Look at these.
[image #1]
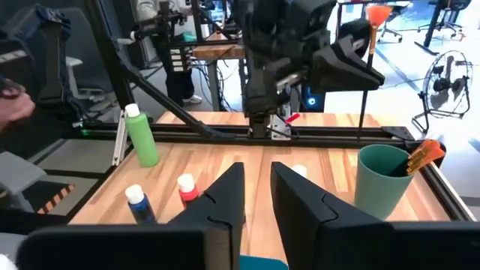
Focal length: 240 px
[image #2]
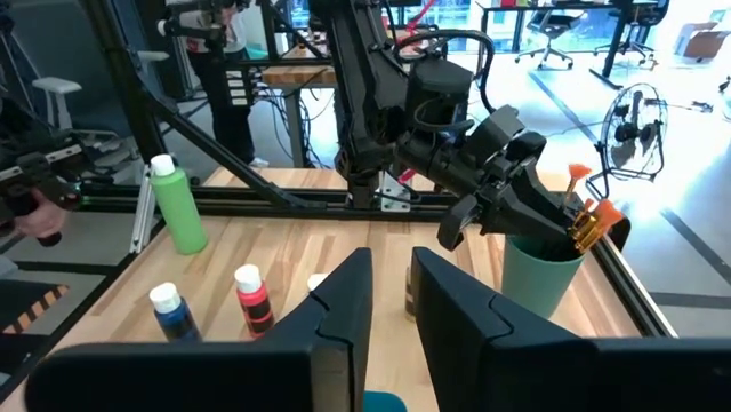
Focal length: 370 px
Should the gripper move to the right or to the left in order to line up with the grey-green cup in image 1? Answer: right
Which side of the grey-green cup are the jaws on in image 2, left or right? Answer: left
